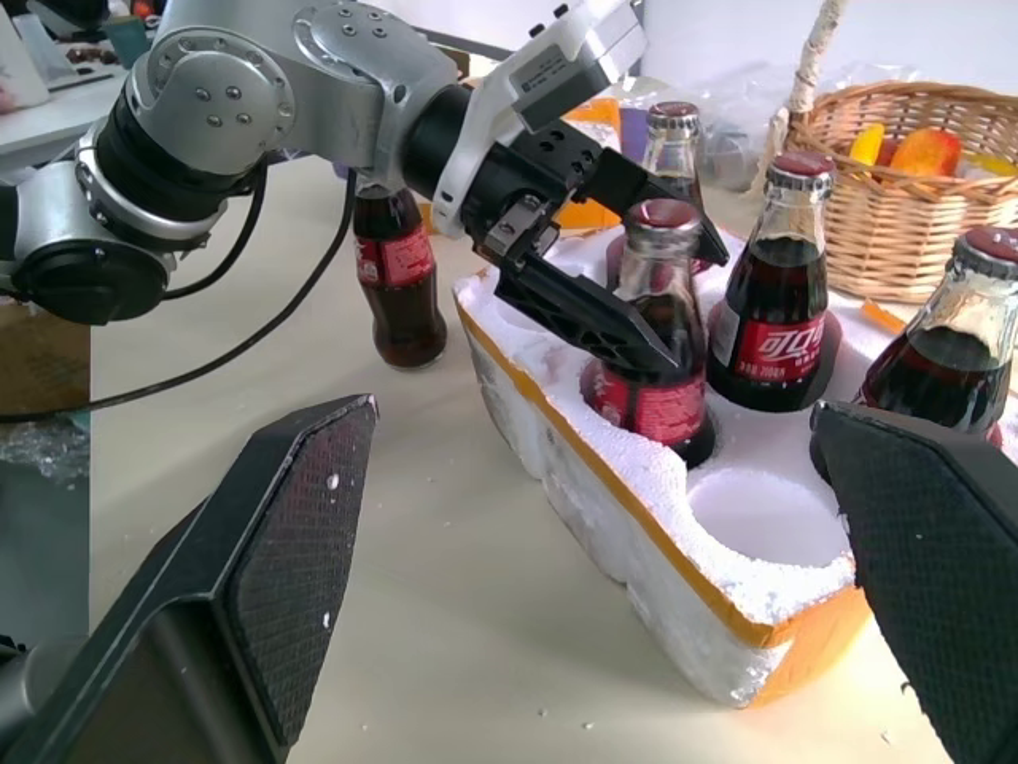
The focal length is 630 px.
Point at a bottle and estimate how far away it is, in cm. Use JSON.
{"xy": [398, 277], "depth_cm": 41.4}
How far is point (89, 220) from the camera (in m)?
0.27
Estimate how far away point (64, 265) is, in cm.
26.5
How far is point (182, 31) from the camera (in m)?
0.21
